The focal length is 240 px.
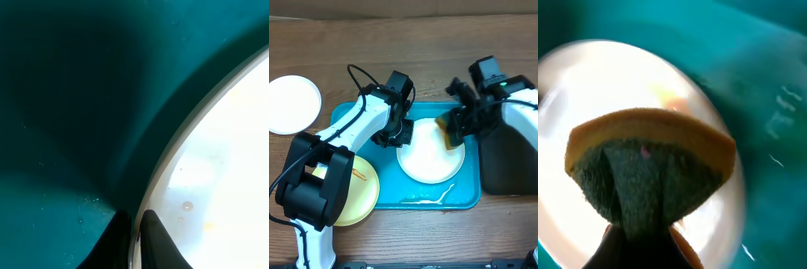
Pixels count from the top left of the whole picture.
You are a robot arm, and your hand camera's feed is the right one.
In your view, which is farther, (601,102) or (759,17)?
(601,102)

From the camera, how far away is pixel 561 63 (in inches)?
6.63

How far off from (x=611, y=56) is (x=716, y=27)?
0.070 m

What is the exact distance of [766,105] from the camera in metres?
0.144

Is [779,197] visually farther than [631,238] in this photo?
Yes

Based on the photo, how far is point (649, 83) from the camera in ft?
0.531

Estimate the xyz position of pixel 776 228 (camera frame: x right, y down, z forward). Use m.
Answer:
(0.061, 0.056, 0.154)

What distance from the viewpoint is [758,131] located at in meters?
0.148

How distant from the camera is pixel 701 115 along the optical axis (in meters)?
0.154

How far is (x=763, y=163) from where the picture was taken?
0.492 ft

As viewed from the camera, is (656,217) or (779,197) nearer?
(656,217)

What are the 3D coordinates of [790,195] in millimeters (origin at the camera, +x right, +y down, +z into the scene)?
(66, 35, 148)

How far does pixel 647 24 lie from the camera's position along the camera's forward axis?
0.515 ft

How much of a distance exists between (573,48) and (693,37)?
0.082 m

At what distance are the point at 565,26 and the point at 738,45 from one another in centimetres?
12.8

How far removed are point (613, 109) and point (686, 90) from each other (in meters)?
0.056

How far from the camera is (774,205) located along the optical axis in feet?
0.499

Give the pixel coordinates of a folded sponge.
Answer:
(648, 168)
